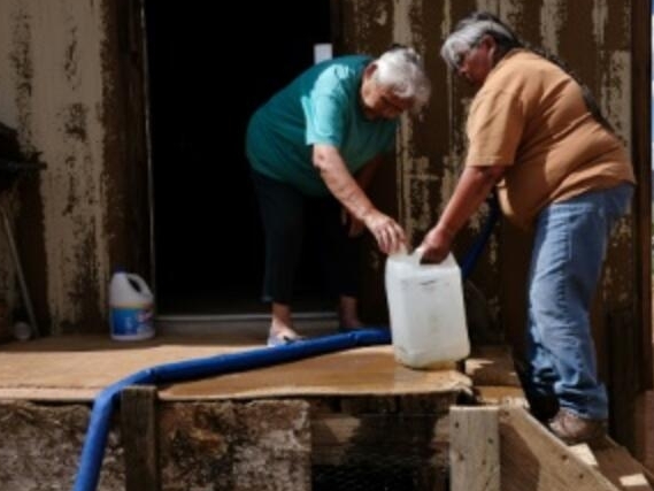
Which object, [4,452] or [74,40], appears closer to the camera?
[4,452]

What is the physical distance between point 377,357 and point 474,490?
85 cm

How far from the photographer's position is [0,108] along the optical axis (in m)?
4.64

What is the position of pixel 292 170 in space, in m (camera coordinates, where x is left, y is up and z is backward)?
(0.15, 0.35, -3.91)

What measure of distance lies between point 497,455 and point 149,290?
233 cm

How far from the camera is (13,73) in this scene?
4624mm

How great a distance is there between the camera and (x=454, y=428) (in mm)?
2855

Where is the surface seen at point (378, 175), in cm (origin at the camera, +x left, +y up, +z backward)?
(-28, 37, -441)

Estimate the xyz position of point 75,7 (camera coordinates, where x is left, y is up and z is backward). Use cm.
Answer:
(130, 124, -455)

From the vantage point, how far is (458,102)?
4.34m

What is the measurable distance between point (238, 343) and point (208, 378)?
880 millimetres

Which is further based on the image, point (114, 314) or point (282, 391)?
point (114, 314)

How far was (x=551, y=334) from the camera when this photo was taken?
321cm

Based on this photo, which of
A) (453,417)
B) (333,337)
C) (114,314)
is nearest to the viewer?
(453,417)

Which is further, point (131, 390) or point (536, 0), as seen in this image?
point (536, 0)

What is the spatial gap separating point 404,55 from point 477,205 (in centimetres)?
74

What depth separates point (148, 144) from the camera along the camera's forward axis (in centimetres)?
468

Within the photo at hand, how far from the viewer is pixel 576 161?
3.22 m

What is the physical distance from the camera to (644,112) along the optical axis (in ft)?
14.1

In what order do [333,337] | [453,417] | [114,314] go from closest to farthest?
[453,417] < [333,337] < [114,314]

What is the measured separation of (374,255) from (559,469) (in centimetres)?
191

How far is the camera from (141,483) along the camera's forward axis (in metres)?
2.99

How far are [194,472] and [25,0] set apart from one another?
2.82 meters
